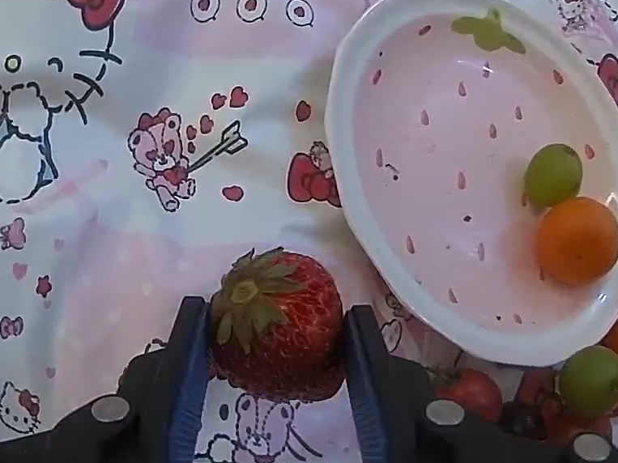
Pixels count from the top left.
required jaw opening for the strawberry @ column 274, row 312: 2.9 cm
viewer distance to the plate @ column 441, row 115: 24.6 cm
